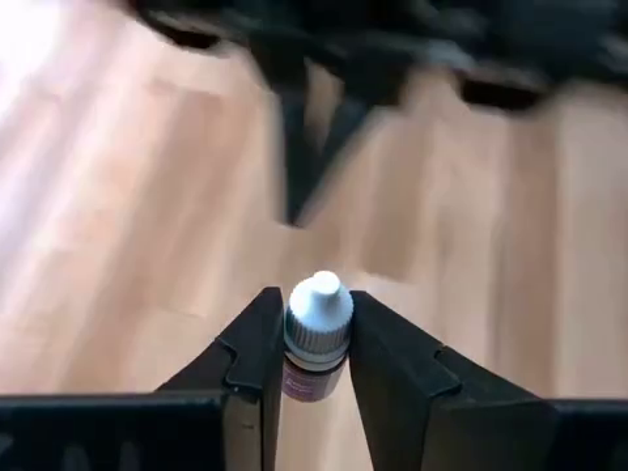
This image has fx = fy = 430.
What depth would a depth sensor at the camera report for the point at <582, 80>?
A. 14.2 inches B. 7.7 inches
A. 14.2 inches
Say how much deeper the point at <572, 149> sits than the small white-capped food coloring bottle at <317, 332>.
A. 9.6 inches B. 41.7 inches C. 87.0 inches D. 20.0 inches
A. 9.6 inches
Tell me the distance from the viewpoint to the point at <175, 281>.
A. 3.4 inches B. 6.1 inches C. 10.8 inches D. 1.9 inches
C. 10.8 inches
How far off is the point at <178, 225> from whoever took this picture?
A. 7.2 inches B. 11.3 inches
B. 11.3 inches
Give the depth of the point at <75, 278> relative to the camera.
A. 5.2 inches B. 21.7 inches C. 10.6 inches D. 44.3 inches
C. 10.6 inches
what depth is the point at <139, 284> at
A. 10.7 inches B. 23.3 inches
A. 10.7 inches
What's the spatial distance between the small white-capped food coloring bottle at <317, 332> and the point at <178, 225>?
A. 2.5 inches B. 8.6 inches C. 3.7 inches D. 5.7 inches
B. 8.6 inches
